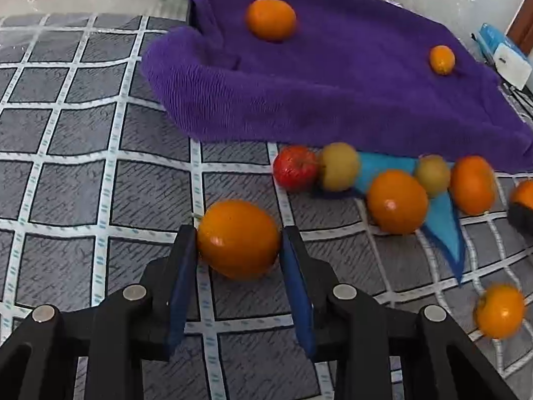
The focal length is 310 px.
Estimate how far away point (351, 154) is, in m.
0.150
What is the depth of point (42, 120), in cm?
14.8
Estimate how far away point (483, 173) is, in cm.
15.4
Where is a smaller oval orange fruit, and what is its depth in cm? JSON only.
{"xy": [271, 20], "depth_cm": 21.6}
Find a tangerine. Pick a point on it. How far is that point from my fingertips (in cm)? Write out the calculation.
Where the fingertips would meet: pixel (237, 236), depth ~ 13.1 cm
Tangerine: pixel (238, 236), depth ~ 10.2 cm
Forward = object depth - fingertip depth = 10.2 - 13.1 = -2.9 cm
Right of the fingertips ~ 0.0 cm
Down from the fingertips ~ -0.7 cm
Straight-line distance = sqrt(forward**2 + right**2 + down**2) = sqrt((-2.9)**2 + 0.0**2 + (-0.7)**2) = 3.0 cm
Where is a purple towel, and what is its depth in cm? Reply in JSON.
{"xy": [352, 76], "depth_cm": 22.6}
